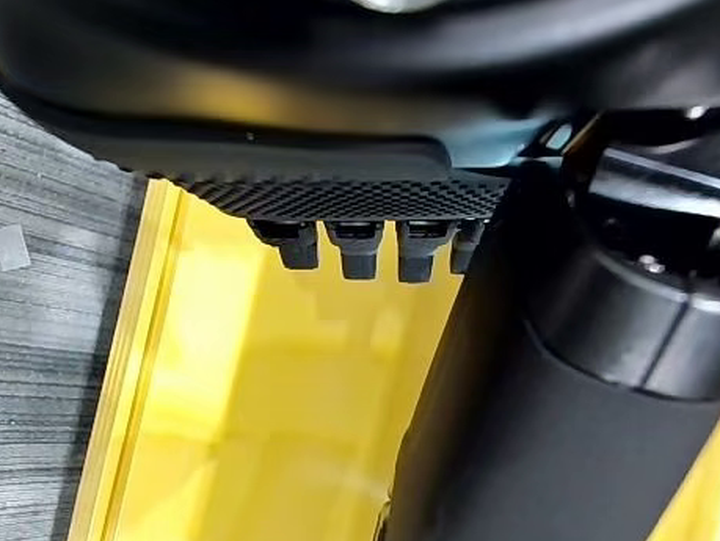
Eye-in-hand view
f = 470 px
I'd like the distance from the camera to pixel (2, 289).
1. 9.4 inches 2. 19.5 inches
2. 19.5 inches
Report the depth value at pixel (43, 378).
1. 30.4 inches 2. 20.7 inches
2. 20.7 inches
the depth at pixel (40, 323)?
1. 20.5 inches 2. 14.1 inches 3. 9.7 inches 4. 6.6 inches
1. 20.5 inches
